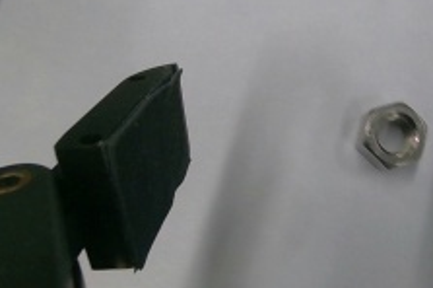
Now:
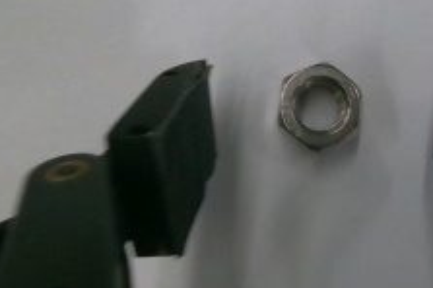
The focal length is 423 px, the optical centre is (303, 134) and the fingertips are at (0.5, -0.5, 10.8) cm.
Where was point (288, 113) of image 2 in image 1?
[372, 137]
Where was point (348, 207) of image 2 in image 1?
[407, 216]
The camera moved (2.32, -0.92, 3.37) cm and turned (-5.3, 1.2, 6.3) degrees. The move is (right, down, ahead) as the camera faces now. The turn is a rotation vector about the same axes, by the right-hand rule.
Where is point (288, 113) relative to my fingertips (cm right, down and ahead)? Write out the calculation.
Same point in image 1: (372, 137)
Lens distortion: small
Corrected for the turn = (372, 137) rotated by (5.3, -1.2, -6.3) degrees = (361, 91)
Disparity in x = 361 - 288 = 73 px
Pixels from centre = 361 - 303 = 58 px
Depth = (focal length · move right - pixels from centre · move ahead) / disparity = (423 · 2.32 - 58 · 3.37) / 73 = (981.36 - 195.46) / 73 = 785.9 / 73 = 10.8 cm
Right of the camera = (x - centre x) · depth / focal length = (288 - 303) · 10.8 / 423 = -0.4 cm
Down from the camera = (y - centre y) · depth / focal length = (113 - 134) · 10.8 / 423 = -0.5 cm
Offset = (right, down, depth) - fingertips = (-0.4, -0.5, 10.8) - (0.5, -0.5, 10.8) = (-0.9, 0.0, 0.0) cm
Would closing now pinch that exact spot? yes
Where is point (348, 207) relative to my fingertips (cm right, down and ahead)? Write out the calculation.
Same point in image 1: (407, 216)
Lens distortion: small
Corrected for the turn = (407, 216) rotated by (5.3, -1.2, -6.3) degrees = (403, 165)
Disparity in x = 403 - 348 = 55 px
Pixels from centre = 403 - 303 = 100 px
Depth = (focal length · move right - pixels from centre · move ahead) / disparity = (423 · 2.32 - 100 · 3.37) / 55 = (981.36 - 337) / 55 = 644.36 / 55 = 11.7 cm
Right of the camera = (x - centre x) · depth / focal length = (348 - 303) · 11.7 / 423 = 1.2 cm
Down from the camera = (y - centre y) · depth / focal length = (207 - 134) · 11.7 / 423 = 2.0 cm
Offset = (right, down, depth) - fingertips = (1.2, 2.0, 11.7) - (0.5, -0.5, 10.8) = (0.7, 2.5, 0.9) cm
Would closing now pinch that exact spot? no
